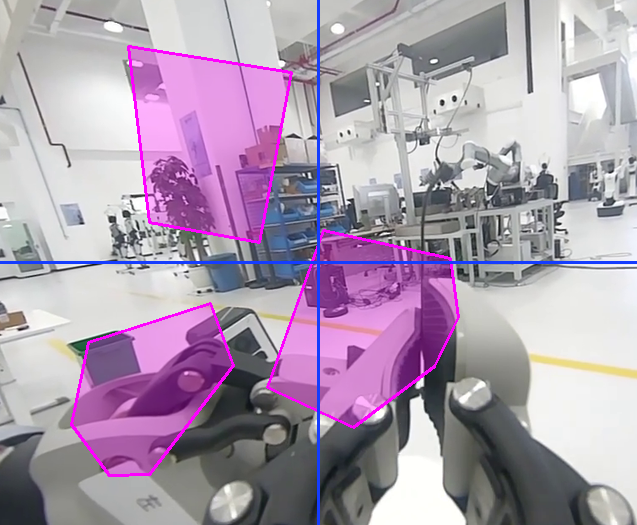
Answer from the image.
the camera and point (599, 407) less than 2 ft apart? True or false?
False
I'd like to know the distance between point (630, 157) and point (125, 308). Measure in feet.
Roughly 26.7 ft
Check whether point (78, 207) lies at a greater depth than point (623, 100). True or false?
True
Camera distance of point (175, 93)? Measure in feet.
Roughly 16.6 ft
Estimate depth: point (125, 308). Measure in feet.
Roughly 17.4 ft
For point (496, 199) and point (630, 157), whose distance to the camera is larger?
Point (630, 157)
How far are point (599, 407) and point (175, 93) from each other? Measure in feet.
Roughly 17.1 ft
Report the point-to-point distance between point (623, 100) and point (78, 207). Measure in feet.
Roughly 31.6 ft
